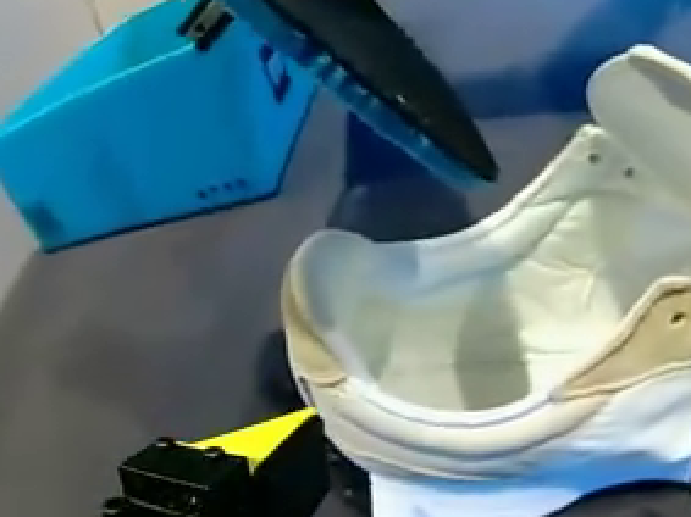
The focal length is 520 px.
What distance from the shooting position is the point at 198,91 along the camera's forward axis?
366 mm

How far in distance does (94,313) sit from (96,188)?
11.5 centimetres

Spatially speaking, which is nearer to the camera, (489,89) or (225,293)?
(225,293)

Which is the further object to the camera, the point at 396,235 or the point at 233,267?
the point at 233,267

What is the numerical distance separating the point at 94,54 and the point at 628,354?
0.702m

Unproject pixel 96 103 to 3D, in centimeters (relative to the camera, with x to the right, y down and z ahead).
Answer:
(-21.3, -11.6, 37.7)

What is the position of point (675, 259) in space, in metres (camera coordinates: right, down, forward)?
(0.119, 0.002, 0.161)

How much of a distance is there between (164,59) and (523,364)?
31.9 centimetres

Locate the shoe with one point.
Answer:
[638, 284]

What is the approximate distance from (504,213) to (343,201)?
8.48 inches

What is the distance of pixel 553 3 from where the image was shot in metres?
0.601

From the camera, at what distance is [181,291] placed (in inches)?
14.75

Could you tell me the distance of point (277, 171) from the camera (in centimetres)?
43.4

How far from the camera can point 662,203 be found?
6.23 inches

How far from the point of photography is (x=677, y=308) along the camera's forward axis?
0.107 metres

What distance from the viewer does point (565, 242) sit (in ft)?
0.592

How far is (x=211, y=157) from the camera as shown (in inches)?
15.98

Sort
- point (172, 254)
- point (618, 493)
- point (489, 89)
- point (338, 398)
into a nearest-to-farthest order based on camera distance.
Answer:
1. point (338, 398)
2. point (618, 493)
3. point (172, 254)
4. point (489, 89)
